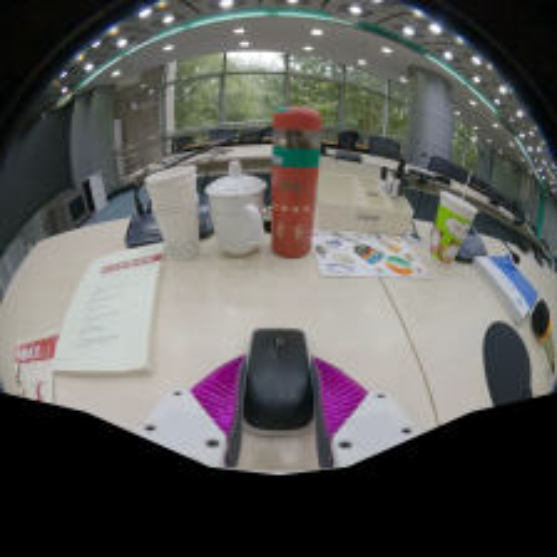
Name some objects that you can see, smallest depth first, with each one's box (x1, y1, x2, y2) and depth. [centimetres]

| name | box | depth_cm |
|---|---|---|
| white paper booklet | [55, 244, 164, 375] | 19.9 |
| red bottle | [271, 107, 321, 259] | 22.4 |
| white paper cup | [147, 167, 196, 206] | 24.9 |
| white lidded mug | [206, 162, 266, 256] | 26.8 |
| green paper cup | [430, 191, 477, 264] | 27.9 |
| white paper cup | [154, 204, 199, 261] | 29.4 |
| sticker sheet | [313, 231, 433, 278] | 35.7 |
| beige storage box | [316, 172, 413, 234] | 42.8 |
| black office chair | [338, 129, 361, 152] | 223.4 |
| black office chair | [368, 134, 400, 162] | 236.6 |
| black office chair | [209, 129, 236, 142] | 333.8 |
| black office chair | [172, 137, 194, 154] | 346.2 |

